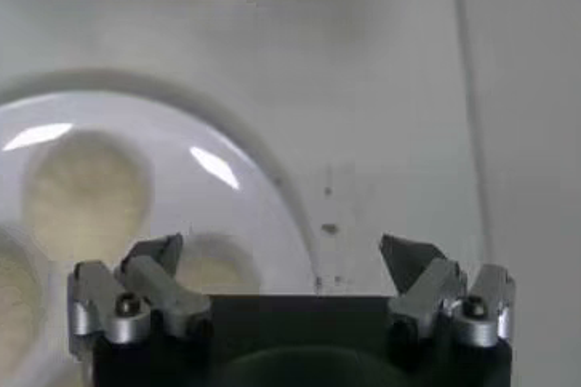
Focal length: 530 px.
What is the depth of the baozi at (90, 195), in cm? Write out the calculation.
True span ≈ 8.3 cm
Endpoints: (23, 195), (151, 195)
Span in the image = 151 − 23 = 128 px
Distance from the camera = focal length × true span / span in the image = 530 × 8.3 / 128 = 34.4 cm
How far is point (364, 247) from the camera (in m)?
0.400
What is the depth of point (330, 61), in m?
0.419
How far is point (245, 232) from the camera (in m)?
0.376
